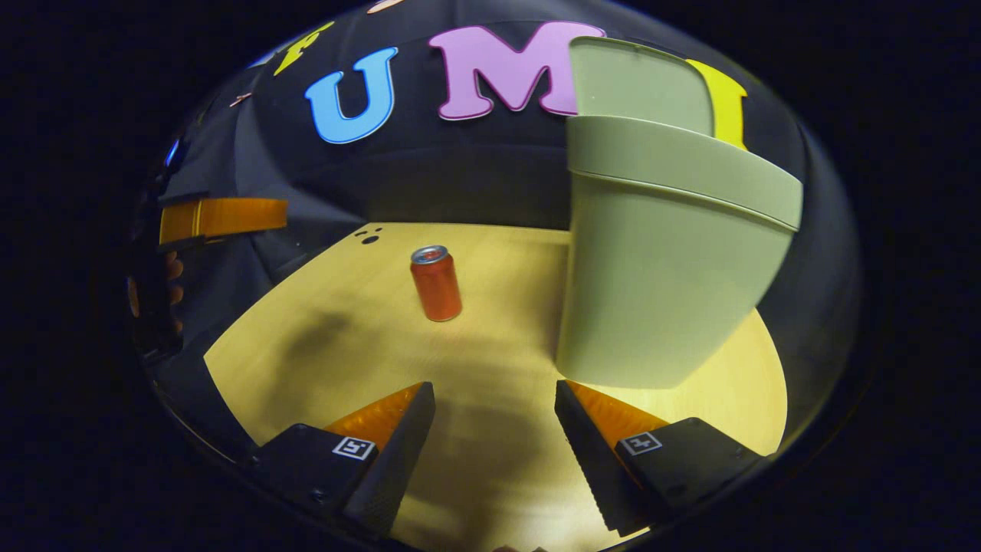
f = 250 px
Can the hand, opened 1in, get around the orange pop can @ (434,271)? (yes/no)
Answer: No.
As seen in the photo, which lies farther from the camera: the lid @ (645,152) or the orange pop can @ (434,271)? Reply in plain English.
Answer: Between the lid @ (645,152) and the orange pop can @ (434,271), the more distant from the lens is the orange pop can.
